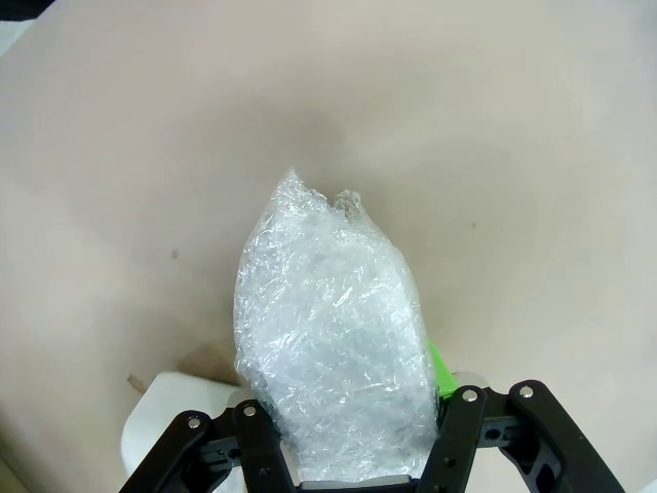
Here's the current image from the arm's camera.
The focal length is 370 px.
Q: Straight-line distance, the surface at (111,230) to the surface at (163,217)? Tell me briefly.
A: Roughly 0.036 m in a straight line.
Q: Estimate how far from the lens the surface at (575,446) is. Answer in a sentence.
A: It's 0.069 m away.
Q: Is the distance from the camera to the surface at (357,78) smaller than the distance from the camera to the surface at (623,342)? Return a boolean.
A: true
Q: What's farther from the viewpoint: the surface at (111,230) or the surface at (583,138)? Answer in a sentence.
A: I'd go with the surface at (111,230).
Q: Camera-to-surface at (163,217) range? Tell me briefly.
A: Maybe 0.175 m.
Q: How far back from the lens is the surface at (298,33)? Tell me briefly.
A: Close to 0.148 m.
